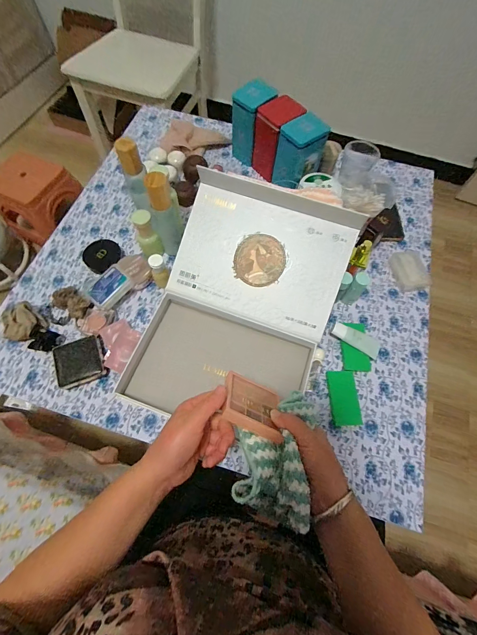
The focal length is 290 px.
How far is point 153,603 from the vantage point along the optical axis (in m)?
0.20

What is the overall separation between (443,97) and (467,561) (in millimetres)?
1982

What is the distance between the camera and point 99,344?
0.51 metres

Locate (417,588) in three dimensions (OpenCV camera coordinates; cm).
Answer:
(40.5, 61.2, 66.5)

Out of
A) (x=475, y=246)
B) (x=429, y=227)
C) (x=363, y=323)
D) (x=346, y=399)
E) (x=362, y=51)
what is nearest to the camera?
(x=346, y=399)

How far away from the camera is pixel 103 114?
1.28 m

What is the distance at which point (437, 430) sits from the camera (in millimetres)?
1125

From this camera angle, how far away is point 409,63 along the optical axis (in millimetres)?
1516

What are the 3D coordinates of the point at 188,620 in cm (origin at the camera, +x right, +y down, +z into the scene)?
(-3.2, 19.8, 19.2)

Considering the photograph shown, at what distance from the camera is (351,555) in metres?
0.28

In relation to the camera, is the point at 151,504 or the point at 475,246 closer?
the point at 151,504

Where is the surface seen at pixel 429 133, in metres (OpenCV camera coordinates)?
(1.038, -0.999, 1.600)

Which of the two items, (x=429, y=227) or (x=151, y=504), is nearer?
(x=151, y=504)

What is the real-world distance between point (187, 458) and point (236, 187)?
0.44 m

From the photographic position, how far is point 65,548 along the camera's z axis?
27.5 cm

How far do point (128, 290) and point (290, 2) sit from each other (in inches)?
71.33

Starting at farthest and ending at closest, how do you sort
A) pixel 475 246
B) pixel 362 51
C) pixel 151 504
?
pixel 362 51
pixel 475 246
pixel 151 504

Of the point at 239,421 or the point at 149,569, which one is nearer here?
the point at 149,569

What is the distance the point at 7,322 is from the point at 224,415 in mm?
441

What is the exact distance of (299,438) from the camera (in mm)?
311

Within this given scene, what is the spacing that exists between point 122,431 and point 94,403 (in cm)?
6.8

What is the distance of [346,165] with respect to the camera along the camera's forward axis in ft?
2.20

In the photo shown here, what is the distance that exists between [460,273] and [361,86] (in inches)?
46.93
